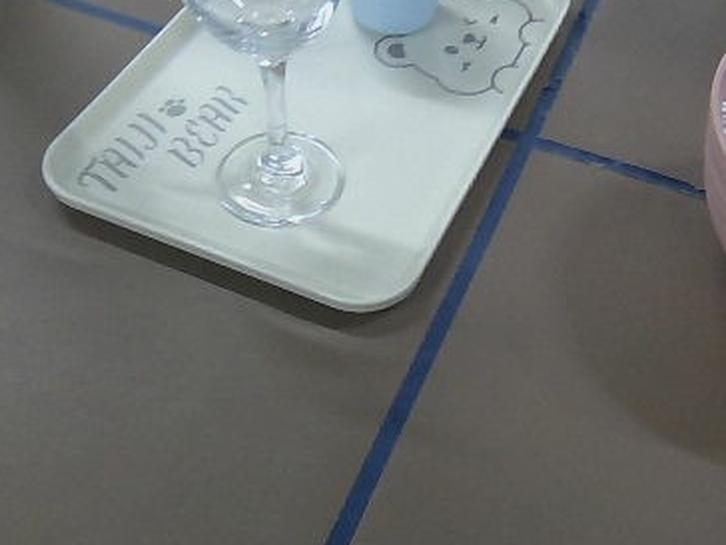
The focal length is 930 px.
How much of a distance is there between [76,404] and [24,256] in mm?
99

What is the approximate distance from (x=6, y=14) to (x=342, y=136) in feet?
0.797

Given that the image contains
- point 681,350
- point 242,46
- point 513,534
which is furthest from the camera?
point 681,350

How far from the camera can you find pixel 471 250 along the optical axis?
50.3 centimetres

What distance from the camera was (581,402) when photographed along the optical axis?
0.442m

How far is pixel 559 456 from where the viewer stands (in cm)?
42.4

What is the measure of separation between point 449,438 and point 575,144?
215 mm

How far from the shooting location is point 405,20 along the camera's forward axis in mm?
602

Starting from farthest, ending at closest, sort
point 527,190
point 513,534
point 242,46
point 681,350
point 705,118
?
point 705,118, point 527,190, point 681,350, point 242,46, point 513,534

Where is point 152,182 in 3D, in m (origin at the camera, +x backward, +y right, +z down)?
(-0.530, -0.117, -0.050)

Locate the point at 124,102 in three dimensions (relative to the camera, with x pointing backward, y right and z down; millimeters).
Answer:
(-568, -141, -100)

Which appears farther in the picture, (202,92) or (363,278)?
(202,92)

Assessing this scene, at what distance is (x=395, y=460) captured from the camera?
42.4cm

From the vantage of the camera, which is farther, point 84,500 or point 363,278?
point 363,278

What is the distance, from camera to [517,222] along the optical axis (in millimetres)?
515

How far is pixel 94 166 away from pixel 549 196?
257mm

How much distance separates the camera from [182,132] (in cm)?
55.5

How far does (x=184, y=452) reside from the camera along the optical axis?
1.402 ft

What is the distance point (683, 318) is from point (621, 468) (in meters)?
0.098

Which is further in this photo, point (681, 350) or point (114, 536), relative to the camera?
point (681, 350)

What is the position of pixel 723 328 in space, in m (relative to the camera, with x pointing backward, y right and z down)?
(-0.470, 0.187, 0.029)

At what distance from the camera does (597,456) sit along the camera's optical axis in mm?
424

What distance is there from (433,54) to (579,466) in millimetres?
295
